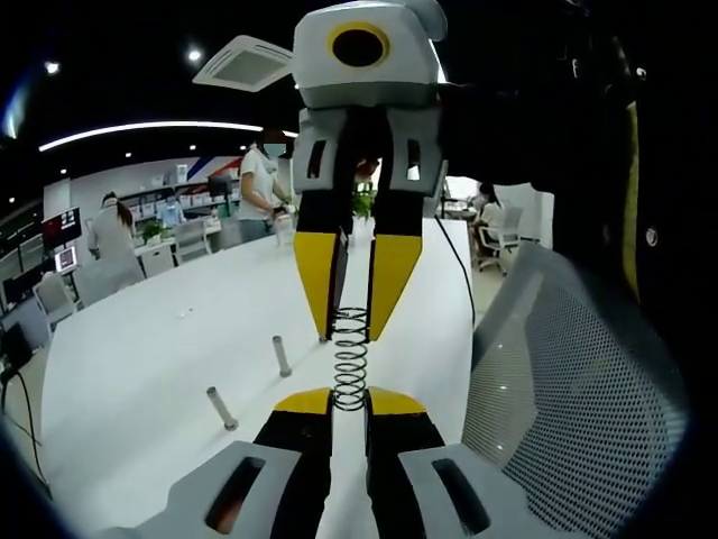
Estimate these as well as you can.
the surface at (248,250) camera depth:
111.0 centimeters
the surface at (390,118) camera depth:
10.9 centimeters
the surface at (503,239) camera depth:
273.1 centimeters
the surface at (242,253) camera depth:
105.3 centimeters
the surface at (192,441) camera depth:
16.5 centimeters
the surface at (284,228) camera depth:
110.1 centimeters
